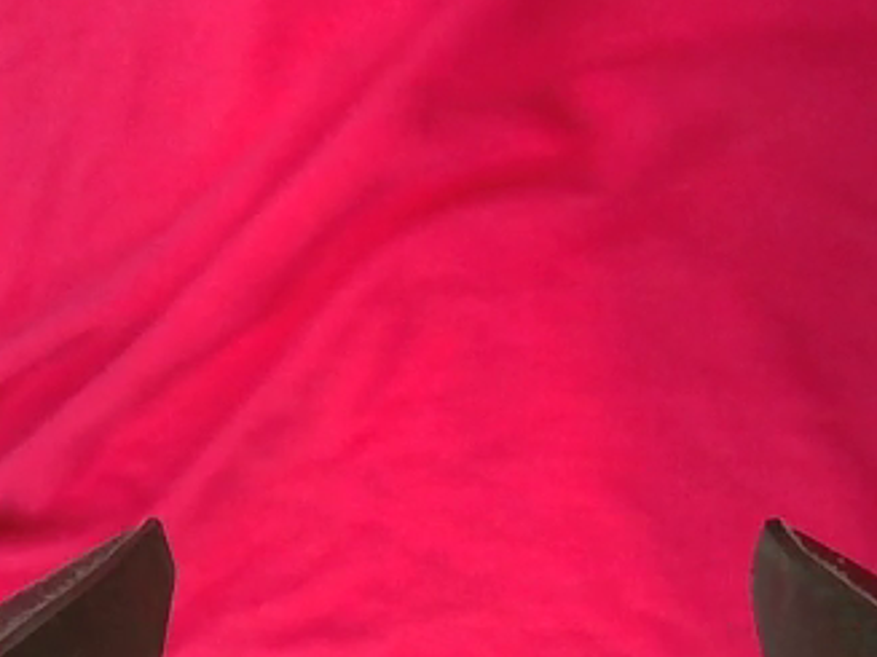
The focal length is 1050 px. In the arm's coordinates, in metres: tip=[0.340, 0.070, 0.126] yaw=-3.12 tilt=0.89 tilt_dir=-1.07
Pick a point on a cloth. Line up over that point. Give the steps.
Cloth: pixel (465, 191)
Where the gripper would land: (695, 453)
Error right in the picture ≈ -0.058 m
Error up in the picture ≈ 0.062 m
Picture right, in the arm's axes = (cos(yaw), sin(yaw)) = (cos(-3.12), sin(-3.12)) = (-1.000, -0.022)
Picture up, in the arm's axes = (-sin(yaw), cos(yaw)) = (0.022, -1.000)
Move = error right × picture right + error up × picture up = -0.058 × (-1.000, -0.022) + 0.062 × (0.022, -1.000) = (0.059, -0.061) m
New position = tip + move = (0.340, 0.070) + (0.059, -0.061) = (0.399, 0.009) m
Distance to move = √(0.059² + (-0.061)²) = 0.085 m
Lined up before moving (within 0.02 m)? 0.085 ≥ 0.02, so no
